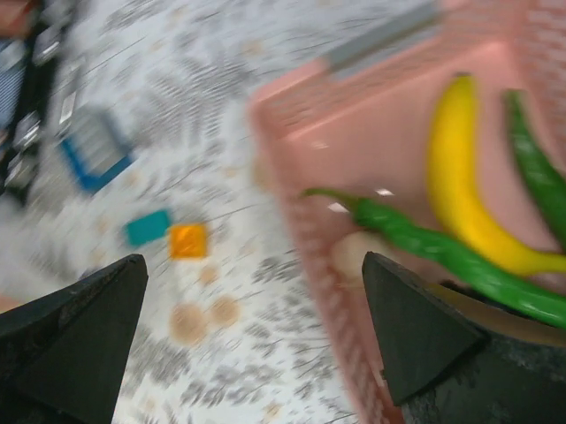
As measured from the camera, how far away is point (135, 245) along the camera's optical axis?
1.231 ft

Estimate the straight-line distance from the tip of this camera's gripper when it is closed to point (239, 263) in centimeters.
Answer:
21.5

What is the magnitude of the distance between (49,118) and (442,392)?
473 mm

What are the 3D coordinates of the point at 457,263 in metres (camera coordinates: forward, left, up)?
(0.276, -0.122, -0.036)

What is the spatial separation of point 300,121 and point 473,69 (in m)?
0.14

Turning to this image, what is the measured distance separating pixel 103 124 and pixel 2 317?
33.2 centimetres

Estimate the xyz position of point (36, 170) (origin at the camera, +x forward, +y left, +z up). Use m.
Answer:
(0.421, 0.285, 0.049)

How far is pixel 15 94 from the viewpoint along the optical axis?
402mm

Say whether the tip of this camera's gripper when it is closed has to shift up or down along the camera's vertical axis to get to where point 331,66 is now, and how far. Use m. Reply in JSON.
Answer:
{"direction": "up", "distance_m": 0.118}

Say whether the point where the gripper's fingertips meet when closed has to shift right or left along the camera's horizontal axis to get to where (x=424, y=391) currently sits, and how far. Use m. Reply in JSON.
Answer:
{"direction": "right", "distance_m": 0.047}

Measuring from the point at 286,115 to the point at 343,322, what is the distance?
0.544ft

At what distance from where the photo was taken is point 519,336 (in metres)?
0.07

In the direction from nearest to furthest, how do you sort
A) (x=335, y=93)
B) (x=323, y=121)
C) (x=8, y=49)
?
(x=335, y=93) → (x=323, y=121) → (x=8, y=49)

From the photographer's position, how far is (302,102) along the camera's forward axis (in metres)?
0.30

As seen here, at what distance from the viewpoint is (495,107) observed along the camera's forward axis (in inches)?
12.37

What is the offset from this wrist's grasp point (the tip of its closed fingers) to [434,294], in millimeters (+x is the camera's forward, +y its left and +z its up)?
(-47, -51, -1)

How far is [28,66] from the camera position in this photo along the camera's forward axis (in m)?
0.38

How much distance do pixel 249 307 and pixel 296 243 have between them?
12.2 centimetres

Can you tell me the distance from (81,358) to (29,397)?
21mm

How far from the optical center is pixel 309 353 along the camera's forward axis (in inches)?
13.38

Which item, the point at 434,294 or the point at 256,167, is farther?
the point at 256,167

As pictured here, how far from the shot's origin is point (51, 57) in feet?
1.32

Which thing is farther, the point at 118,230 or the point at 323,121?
the point at 118,230

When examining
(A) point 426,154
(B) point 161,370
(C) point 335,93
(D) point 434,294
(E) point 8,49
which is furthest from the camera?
(E) point 8,49

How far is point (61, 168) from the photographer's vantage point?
41.4 centimetres

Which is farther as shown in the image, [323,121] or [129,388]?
[129,388]

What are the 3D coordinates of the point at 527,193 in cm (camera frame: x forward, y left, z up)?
(30.6, -18.7, 1.4)
